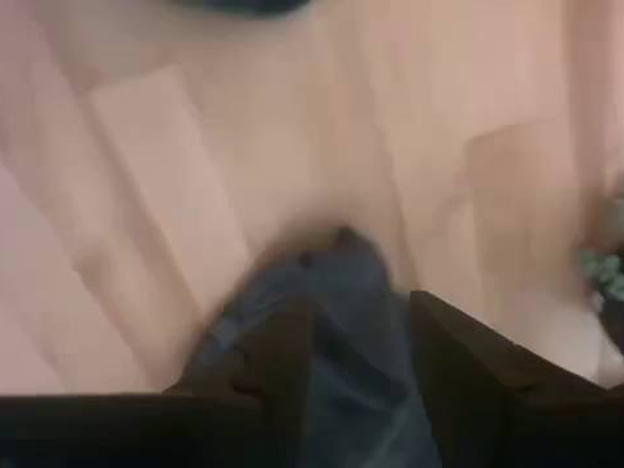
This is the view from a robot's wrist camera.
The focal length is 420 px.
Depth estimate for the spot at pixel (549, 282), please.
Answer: 299mm
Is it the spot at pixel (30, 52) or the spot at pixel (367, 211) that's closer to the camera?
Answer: the spot at pixel (30, 52)
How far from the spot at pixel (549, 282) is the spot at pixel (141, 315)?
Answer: 279mm
